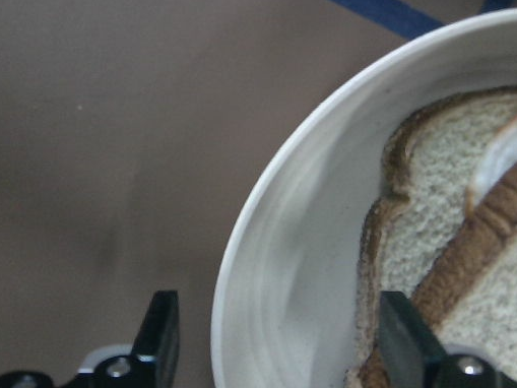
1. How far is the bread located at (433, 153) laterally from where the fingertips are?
right: 48 mm
